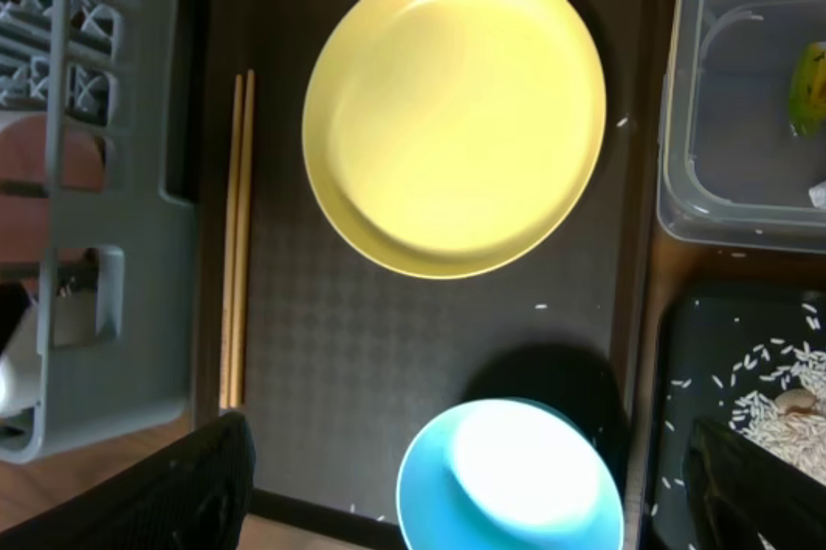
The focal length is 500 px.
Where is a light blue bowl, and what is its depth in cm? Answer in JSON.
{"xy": [451, 529], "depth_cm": 28.7}
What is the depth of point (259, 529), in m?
0.36
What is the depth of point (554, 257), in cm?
29.2
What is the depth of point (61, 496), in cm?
42.6
